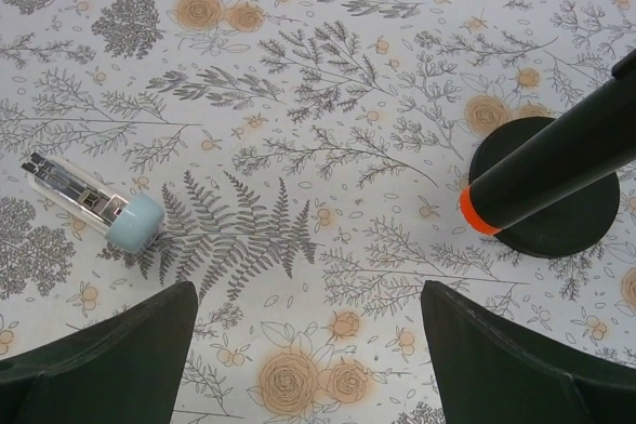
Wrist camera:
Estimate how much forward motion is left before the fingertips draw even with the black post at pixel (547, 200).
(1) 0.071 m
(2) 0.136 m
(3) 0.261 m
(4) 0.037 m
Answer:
(1)
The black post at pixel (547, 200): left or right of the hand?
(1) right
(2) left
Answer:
(1)
